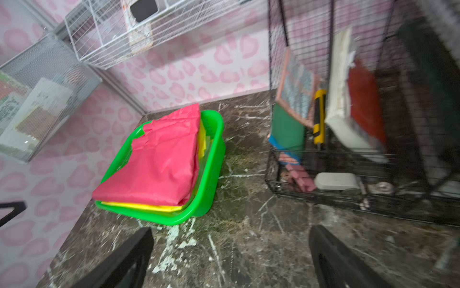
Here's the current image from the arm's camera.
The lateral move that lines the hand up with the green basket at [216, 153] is 2.8 cm left.
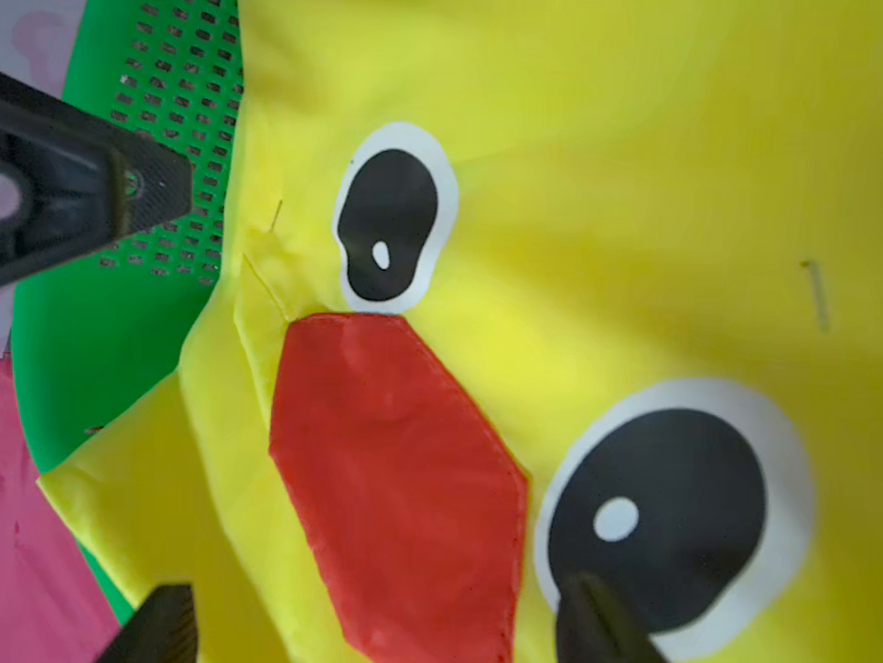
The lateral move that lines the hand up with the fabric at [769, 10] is 7.5 cm right.
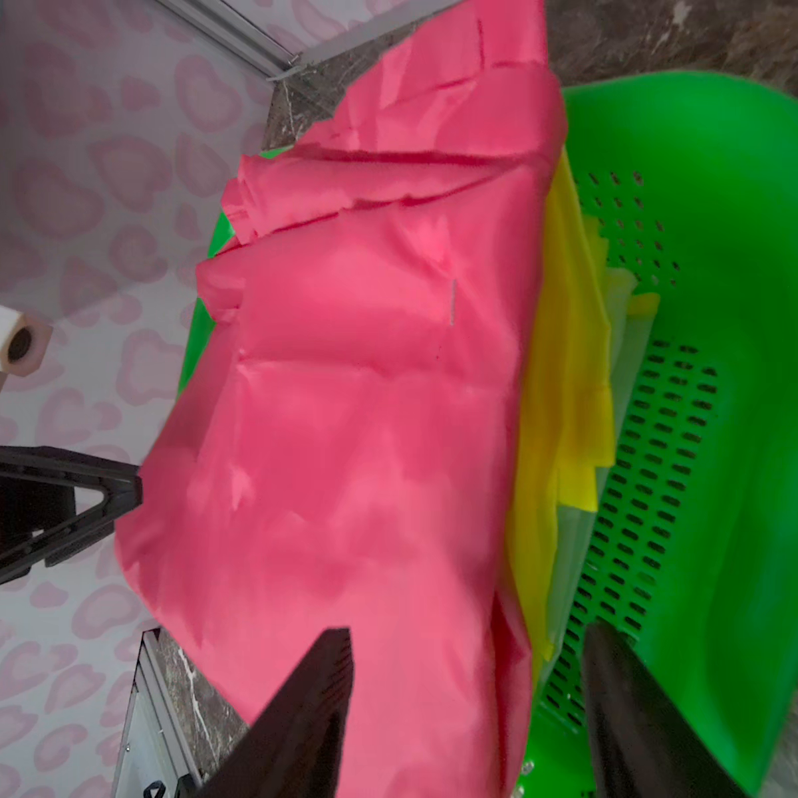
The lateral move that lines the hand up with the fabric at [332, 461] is 4.3 cm left.
